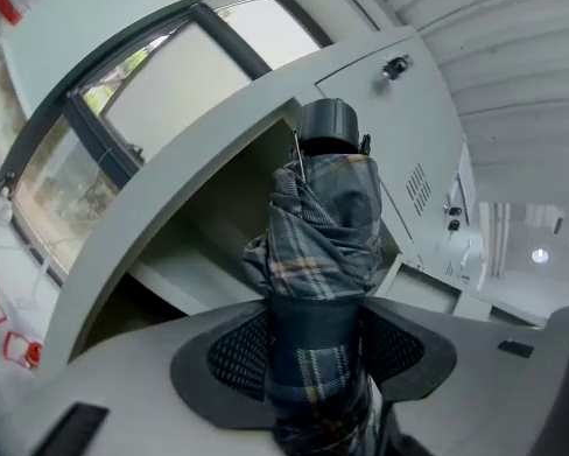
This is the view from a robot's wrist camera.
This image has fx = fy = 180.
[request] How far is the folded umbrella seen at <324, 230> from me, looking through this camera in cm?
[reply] 7.6 centimeters
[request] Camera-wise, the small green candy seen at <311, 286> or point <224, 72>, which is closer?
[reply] not visible
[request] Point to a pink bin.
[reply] not visible
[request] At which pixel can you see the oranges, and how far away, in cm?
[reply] not in this picture
